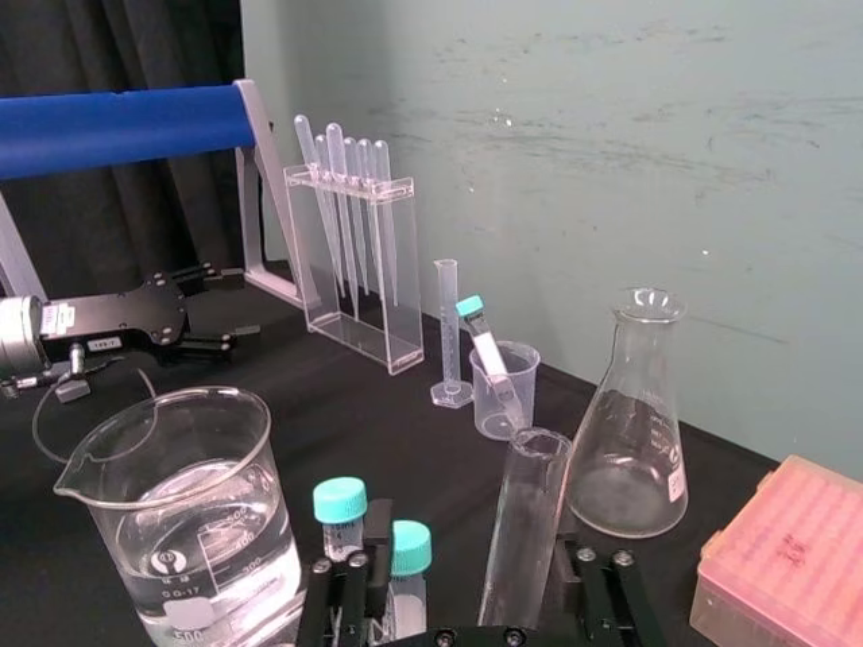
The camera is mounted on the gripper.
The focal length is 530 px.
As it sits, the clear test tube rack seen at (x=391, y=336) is 17.7 cm tall.
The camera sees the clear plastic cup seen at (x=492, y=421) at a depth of 43.4 cm.
